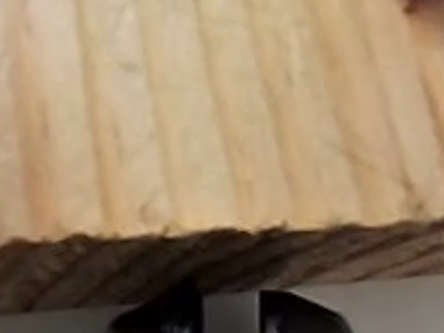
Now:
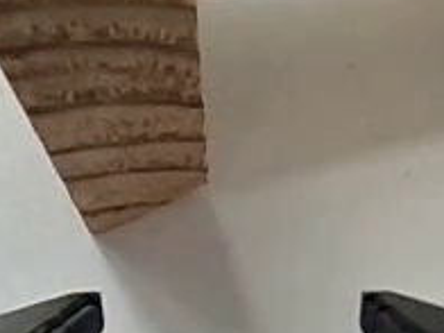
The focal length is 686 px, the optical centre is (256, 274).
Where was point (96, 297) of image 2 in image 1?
on the gripper
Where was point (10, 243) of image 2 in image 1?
out of view
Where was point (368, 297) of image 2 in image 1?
on the gripper
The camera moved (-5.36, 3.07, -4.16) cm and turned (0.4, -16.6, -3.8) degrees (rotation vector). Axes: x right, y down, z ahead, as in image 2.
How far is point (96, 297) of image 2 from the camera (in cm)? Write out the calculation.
Same point in image 1: it moves with the camera, so can't triangulate
Estimated depth ~ 9.7 cm
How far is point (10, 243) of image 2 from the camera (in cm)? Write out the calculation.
Same point in image 1: out of view, so can't triangulate
Estimated depth ~ 12.0 cm
